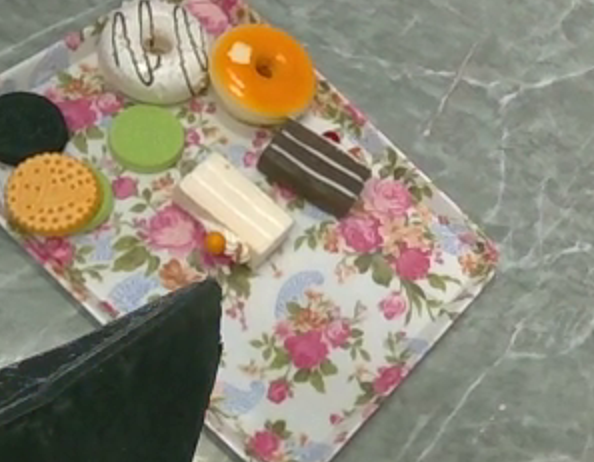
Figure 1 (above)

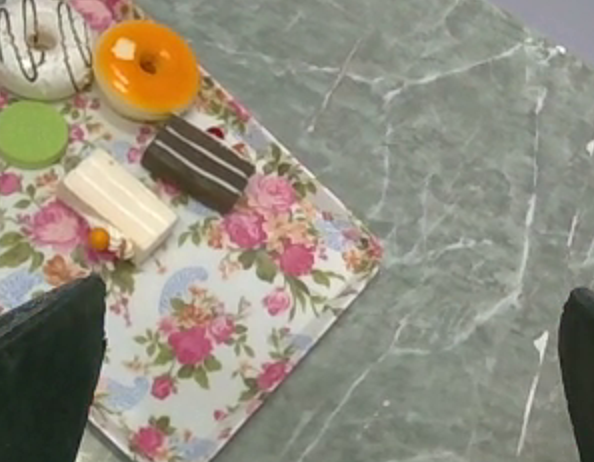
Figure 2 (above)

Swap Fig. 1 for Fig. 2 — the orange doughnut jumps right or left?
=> Left
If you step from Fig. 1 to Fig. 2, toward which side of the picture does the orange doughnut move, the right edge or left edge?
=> Left edge
